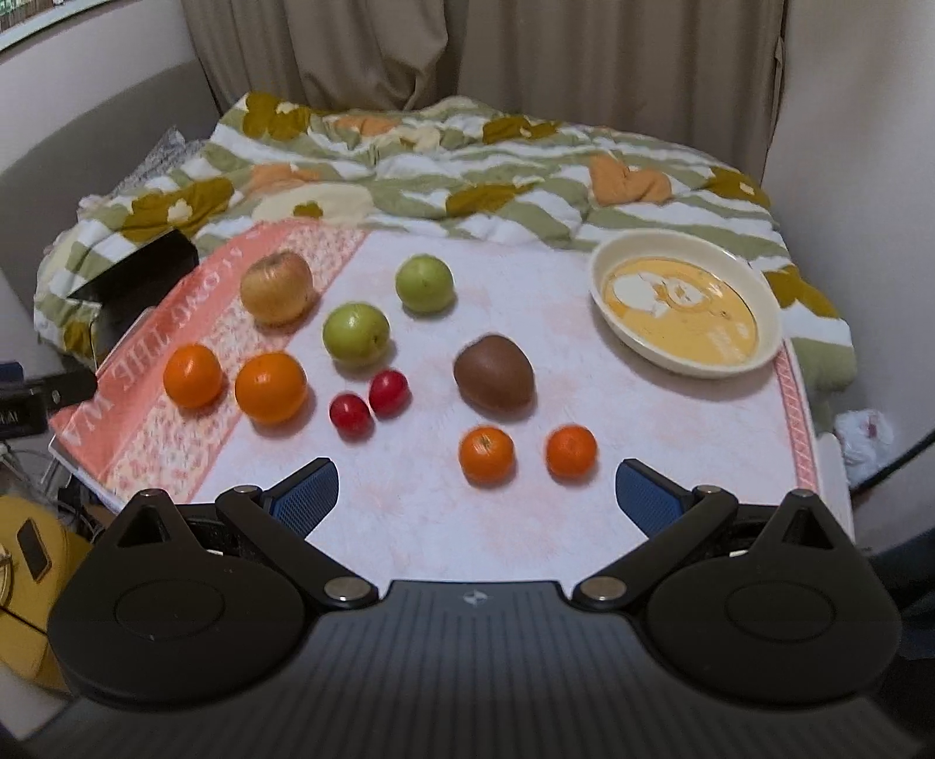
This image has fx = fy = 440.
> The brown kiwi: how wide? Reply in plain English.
The width across the brown kiwi works out to 0.054m.
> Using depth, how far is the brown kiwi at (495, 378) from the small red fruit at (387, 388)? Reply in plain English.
Between the brown kiwi at (495, 378) and the small red fruit at (387, 388), the distance is 0.078m.
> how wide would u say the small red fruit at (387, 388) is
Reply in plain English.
The physical width of the small red fruit at (387, 388) comes out to 0.030m.
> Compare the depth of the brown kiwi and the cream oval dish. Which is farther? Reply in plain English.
Of the two, the brown kiwi and the cream oval dish, the farther is the cream oval dish.
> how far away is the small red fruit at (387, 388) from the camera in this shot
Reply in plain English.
The estimated depth of the small red fruit at (387, 388) from the camera is 0.313m.
